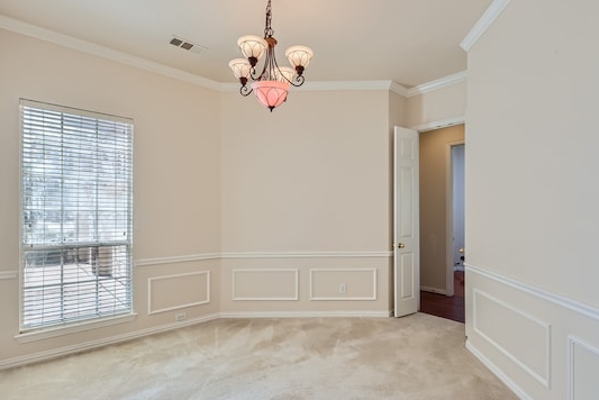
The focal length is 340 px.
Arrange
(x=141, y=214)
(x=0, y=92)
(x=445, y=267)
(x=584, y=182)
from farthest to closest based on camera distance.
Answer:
(x=445, y=267), (x=141, y=214), (x=0, y=92), (x=584, y=182)

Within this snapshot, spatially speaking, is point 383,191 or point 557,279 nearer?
point 557,279

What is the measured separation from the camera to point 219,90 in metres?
4.53

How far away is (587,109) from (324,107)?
306cm

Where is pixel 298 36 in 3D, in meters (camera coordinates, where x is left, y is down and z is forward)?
(0.00, -1.56, 3.34)

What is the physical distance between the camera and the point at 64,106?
3.42 meters

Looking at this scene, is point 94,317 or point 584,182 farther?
point 94,317

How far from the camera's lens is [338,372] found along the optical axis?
2875 mm

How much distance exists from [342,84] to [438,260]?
327 centimetres

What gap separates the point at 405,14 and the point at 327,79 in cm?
156

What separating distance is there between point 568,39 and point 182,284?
4.21 m

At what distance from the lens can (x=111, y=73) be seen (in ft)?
12.2

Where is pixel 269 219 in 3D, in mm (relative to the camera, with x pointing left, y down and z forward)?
(387, 261, 4500)

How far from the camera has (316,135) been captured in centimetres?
452

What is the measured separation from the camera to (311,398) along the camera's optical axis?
2478 mm

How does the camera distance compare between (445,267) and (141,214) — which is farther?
(445,267)

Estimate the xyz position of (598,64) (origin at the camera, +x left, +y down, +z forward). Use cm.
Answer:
(-159, -72, 176)

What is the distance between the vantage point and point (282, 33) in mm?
3281

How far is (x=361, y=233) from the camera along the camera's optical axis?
447 centimetres

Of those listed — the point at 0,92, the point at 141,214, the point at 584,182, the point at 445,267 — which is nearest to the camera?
the point at 584,182

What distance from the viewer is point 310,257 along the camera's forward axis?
448 centimetres

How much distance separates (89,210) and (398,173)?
3.54 m

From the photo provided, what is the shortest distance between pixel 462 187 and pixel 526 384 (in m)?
5.59
